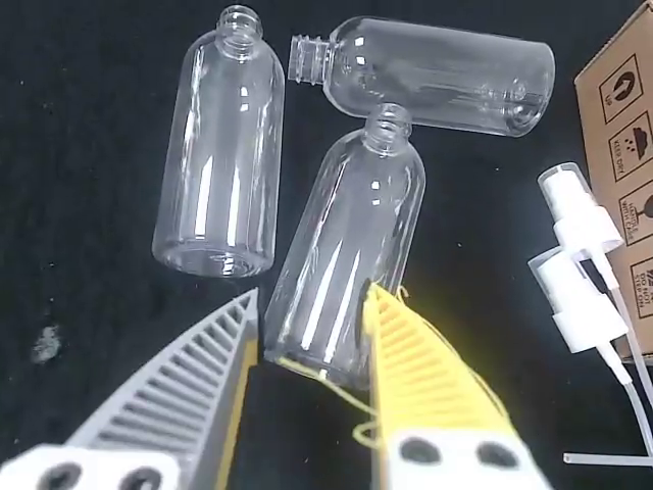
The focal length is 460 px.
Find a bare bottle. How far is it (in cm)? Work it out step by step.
Position in the image: (352, 226)
Opposite edges: (299, 224), (406, 257)
Size in the image = √((406 − 299)² + (257 − 224)²) = 112 px
Physical size ≈ 4.3 cm
Depth = focal length × physical size ÷ size in the image = 460 × 4.3 ÷ 112 = 17.7 cm
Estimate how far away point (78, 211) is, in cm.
18.4
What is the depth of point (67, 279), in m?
0.17
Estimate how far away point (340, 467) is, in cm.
16.5
